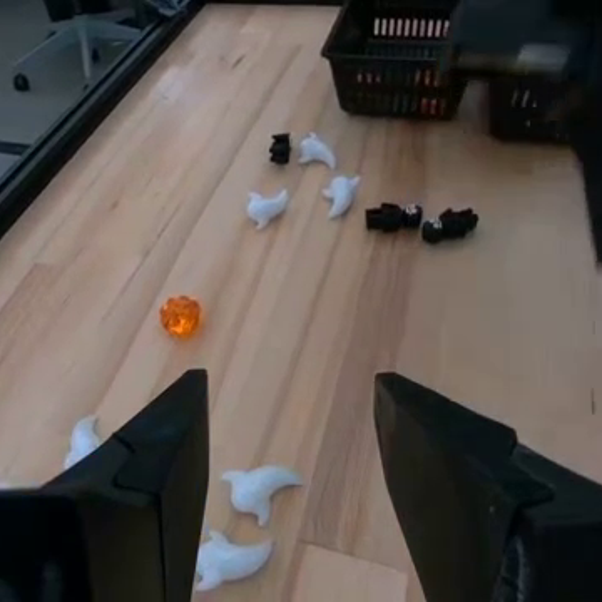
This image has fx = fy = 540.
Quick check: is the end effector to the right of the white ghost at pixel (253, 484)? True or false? True.
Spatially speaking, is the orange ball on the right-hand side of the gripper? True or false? False.
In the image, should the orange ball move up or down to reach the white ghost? Down.
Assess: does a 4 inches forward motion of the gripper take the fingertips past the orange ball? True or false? False.
